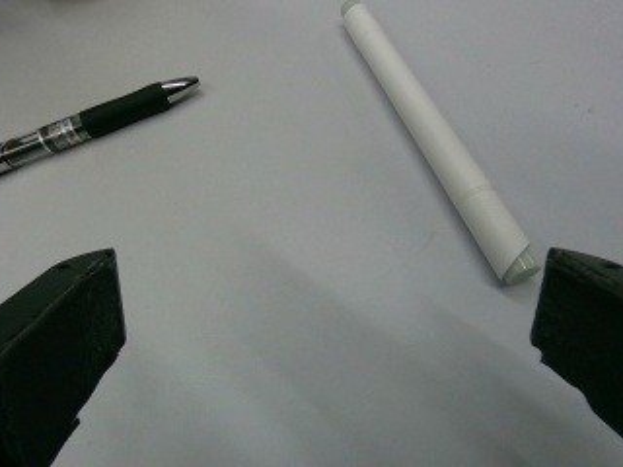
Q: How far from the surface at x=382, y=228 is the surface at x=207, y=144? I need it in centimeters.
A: 8.2
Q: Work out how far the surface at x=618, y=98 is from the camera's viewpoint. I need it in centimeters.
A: 16.3
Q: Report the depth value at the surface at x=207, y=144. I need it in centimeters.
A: 17.5
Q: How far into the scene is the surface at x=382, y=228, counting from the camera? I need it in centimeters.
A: 14.6
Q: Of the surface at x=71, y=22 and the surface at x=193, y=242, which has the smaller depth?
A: surface at x=193, y=242
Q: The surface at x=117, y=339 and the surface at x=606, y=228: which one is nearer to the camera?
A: surface at x=117, y=339
